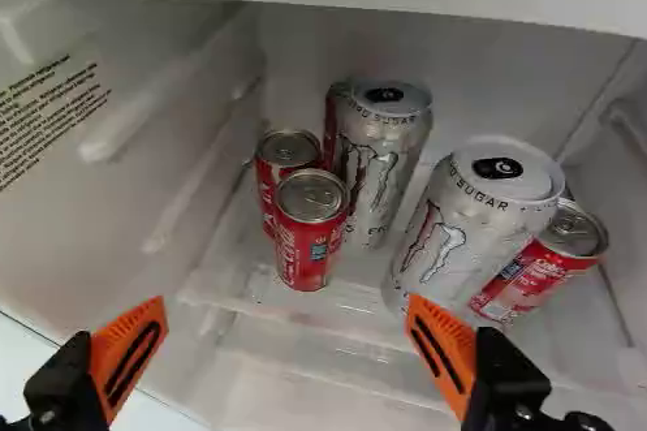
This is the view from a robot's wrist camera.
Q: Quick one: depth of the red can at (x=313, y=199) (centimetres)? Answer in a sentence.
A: In camera coordinates, the red can at (x=313, y=199) has a depth of 22.4 centimetres.
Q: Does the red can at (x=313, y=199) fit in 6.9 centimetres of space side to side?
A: Yes.
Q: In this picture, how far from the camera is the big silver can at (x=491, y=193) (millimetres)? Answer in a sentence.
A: From where the picture was taken, the big silver can at (x=491, y=193) is about 156 millimetres away.
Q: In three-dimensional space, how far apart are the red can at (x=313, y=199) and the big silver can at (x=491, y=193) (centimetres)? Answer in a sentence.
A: The red can at (x=313, y=199) and the big silver can at (x=491, y=193) are 10.9 centimetres apart.
